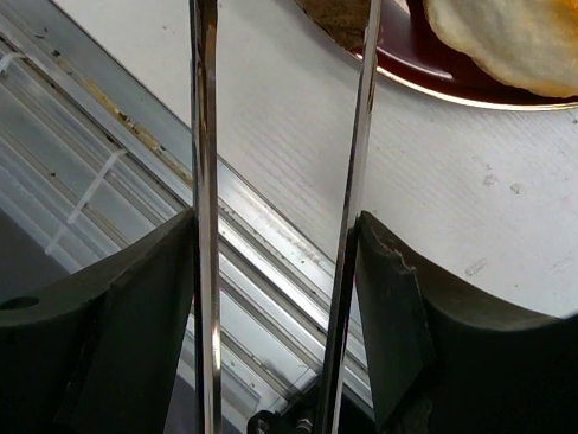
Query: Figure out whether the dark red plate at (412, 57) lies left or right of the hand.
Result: right
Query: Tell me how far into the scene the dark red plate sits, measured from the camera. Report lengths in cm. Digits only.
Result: 25.2
